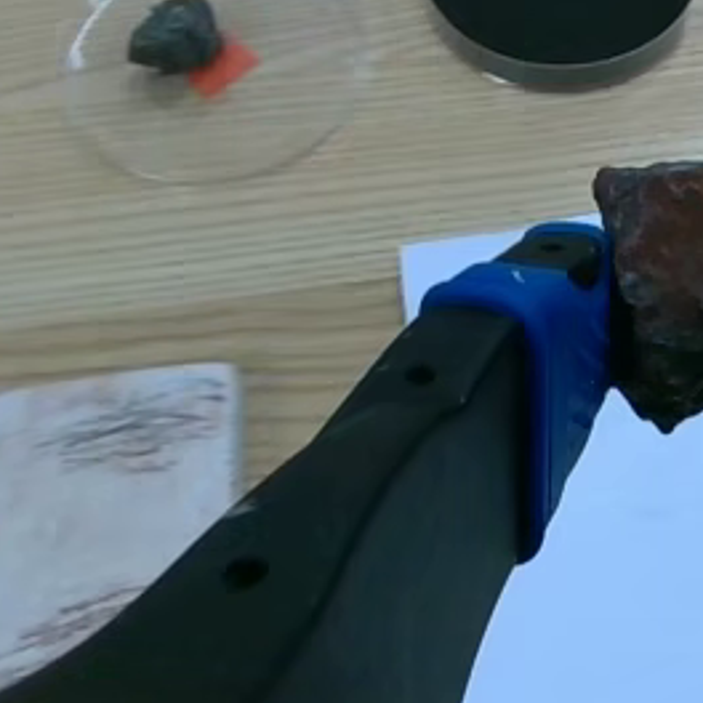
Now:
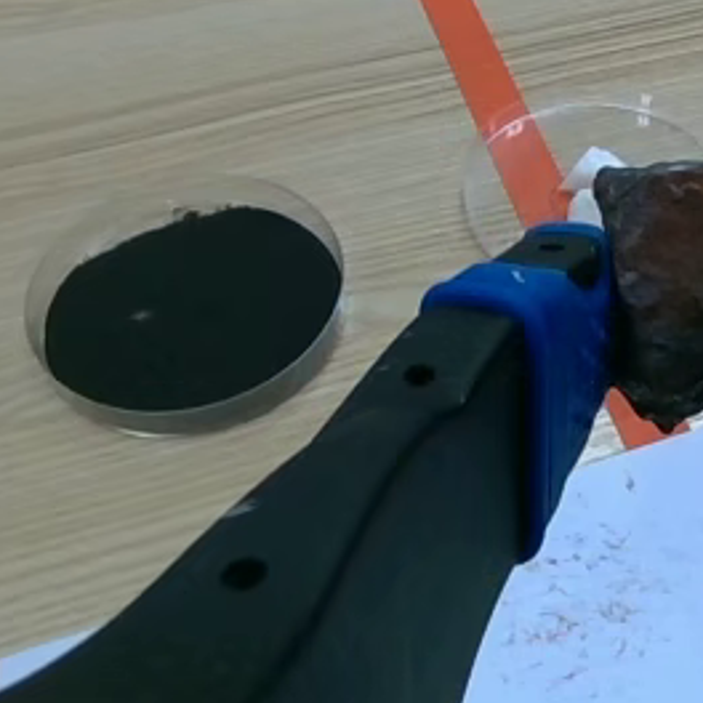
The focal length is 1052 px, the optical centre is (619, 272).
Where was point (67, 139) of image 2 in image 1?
out of view
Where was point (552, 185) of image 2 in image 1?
out of view
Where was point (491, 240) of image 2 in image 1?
out of view
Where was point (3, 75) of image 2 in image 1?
out of view
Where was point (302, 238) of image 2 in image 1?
out of view
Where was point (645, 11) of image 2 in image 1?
out of view
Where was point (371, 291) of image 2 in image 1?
out of view
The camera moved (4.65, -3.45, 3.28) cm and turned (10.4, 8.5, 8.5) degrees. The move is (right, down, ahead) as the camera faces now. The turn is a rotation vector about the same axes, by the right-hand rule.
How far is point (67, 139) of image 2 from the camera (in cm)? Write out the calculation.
Same point in image 1: out of view, so can't triangulate
Depth by eye: about 35.0 cm
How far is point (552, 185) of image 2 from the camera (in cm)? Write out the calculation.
Same point in image 1: out of view, so can't triangulate
Depth by eye: about 35.3 cm
